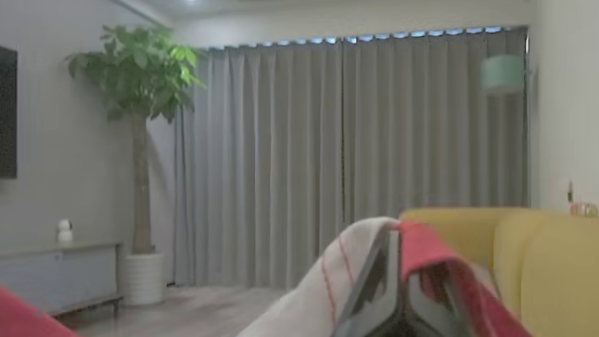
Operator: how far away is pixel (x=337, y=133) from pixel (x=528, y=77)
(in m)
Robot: 1.61 m.
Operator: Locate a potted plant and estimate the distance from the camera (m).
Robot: (x=139, y=79), 3.53 m
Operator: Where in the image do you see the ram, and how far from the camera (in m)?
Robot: No ram in view, so I can't say.
